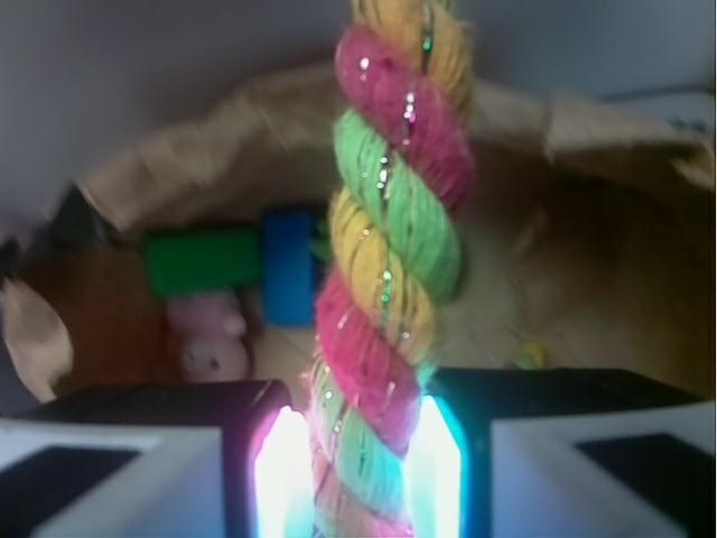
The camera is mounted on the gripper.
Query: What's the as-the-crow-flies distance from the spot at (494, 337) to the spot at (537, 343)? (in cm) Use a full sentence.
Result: The distance from the spot at (494, 337) to the spot at (537, 343) is 2.1 centimeters.
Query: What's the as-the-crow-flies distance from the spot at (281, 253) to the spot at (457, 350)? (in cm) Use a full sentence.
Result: The distance from the spot at (281, 253) to the spot at (457, 350) is 10.4 centimeters.
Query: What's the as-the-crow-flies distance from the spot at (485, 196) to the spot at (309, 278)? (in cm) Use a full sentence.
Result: The distance from the spot at (485, 196) to the spot at (309, 278) is 10.3 centimeters.
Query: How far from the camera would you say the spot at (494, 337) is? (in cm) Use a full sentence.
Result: The spot at (494, 337) lies at roughly 18.8 centimeters from the camera.
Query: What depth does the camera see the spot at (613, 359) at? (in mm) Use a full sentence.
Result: Relative to the camera, the spot at (613, 359) sits at a depth of 174 millimeters.
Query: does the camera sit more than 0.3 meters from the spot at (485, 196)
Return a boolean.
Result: false
